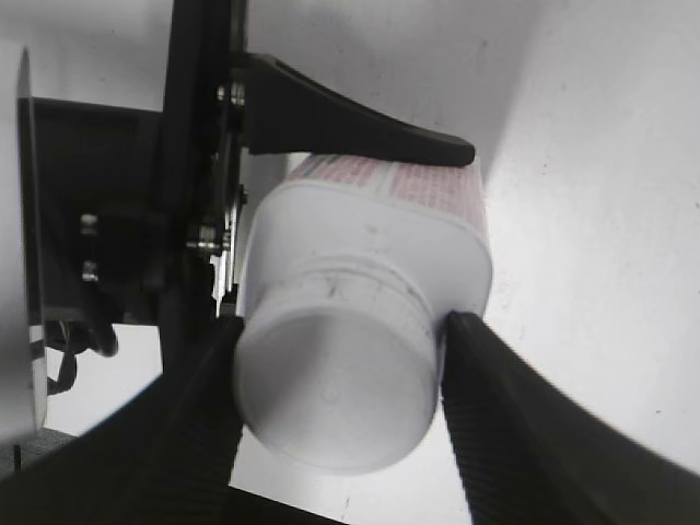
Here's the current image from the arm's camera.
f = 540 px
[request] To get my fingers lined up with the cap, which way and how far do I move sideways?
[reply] 3 millimeters to the left
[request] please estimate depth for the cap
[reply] 95 millimeters
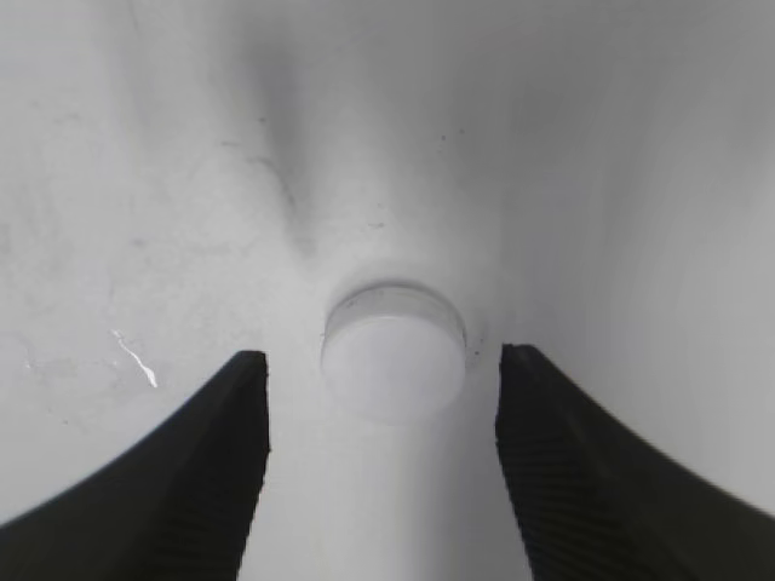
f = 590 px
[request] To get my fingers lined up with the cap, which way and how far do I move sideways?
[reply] 3 millimeters to the right
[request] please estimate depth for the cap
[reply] 155 millimeters
